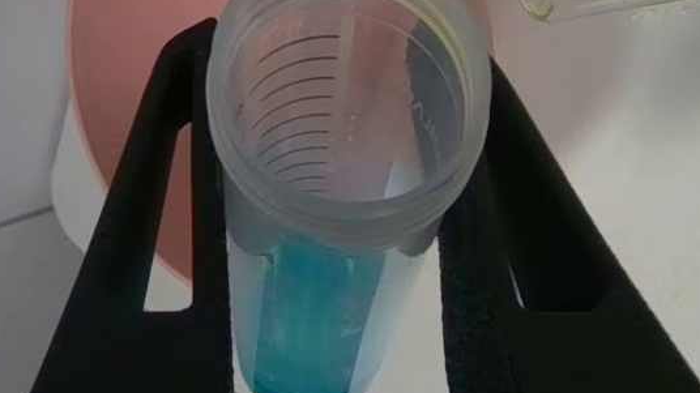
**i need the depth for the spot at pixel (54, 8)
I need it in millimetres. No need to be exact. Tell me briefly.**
356 millimeters or so.

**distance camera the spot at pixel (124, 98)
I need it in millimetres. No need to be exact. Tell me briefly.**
298 millimeters or so.

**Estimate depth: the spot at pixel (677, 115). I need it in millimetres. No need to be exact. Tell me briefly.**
264 millimeters from the camera.

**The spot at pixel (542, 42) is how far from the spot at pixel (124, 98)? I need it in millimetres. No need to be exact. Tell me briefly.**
146 millimeters or so.

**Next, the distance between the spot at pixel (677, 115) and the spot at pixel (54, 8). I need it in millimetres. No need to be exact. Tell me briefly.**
roughly 253 millimeters

